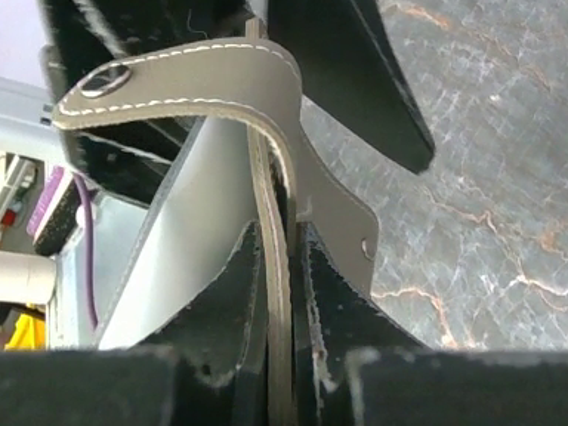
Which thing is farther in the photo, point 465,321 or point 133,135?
point 465,321

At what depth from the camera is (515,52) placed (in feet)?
1.363

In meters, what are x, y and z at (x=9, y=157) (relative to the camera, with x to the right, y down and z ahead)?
(-0.626, -0.128, 1.455)

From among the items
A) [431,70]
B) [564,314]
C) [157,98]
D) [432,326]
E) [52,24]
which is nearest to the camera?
[157,98]

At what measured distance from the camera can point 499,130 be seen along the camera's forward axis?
0.413m

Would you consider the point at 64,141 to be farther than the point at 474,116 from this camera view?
No

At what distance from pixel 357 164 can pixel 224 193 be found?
1.266 ft

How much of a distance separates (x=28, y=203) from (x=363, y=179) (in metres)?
1.186

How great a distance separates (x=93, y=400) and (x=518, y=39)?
43.4cm

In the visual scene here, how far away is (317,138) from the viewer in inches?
22.57

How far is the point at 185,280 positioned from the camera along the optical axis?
5.30 inches

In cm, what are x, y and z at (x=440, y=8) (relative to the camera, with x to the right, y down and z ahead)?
(12.1, -15.8, 48.0)

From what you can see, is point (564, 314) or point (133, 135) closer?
point (133, 135)

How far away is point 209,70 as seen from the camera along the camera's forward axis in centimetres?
11.9

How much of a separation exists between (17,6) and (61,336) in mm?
487

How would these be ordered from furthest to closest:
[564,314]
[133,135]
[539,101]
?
[539,101], [564,314], [133,135]

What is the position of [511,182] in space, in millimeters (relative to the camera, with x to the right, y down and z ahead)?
(142, -19, 399)

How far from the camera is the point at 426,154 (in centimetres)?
21.1

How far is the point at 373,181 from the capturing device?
0.502 metres

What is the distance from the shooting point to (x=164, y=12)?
15.5 centimetres

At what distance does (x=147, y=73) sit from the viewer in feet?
0.395

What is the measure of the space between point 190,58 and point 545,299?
0.304 metres

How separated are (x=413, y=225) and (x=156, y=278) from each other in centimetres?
34.3
